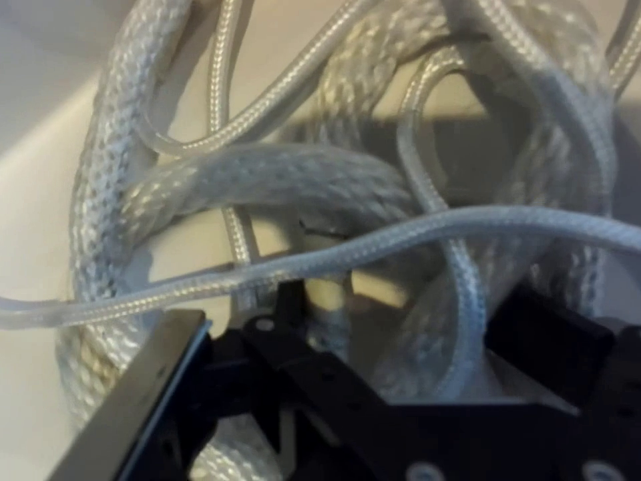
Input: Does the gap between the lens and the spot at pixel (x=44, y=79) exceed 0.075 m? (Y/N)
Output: Y
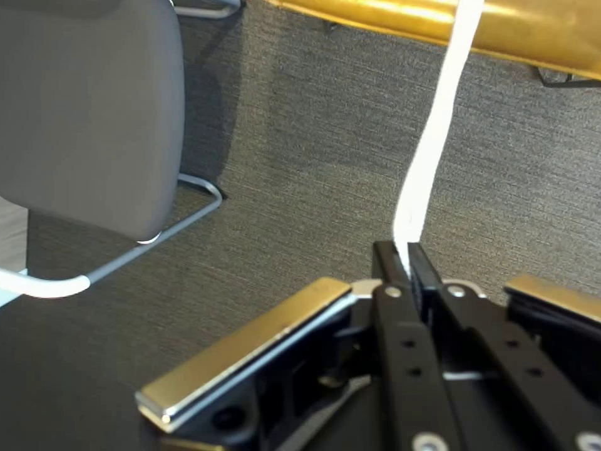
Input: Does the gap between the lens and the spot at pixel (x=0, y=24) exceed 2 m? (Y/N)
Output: N
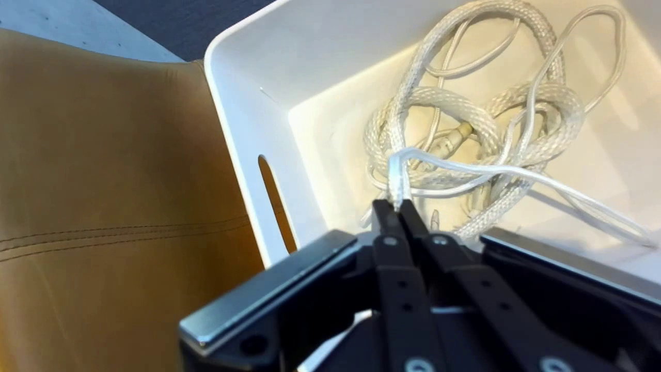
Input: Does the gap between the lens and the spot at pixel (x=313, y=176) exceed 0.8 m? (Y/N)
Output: N
